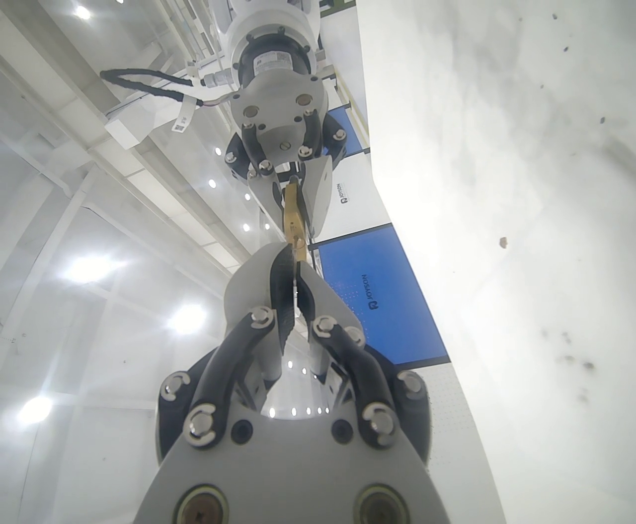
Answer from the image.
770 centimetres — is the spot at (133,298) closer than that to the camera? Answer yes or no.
Yes.
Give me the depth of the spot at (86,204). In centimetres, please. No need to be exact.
305 centimetres.
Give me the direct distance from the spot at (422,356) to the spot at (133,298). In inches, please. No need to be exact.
153 inches.
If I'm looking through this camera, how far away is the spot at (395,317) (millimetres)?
2162 millimetres.
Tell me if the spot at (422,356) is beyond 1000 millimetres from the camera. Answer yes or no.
Yes.
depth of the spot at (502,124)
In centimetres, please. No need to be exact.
19 centimetres.
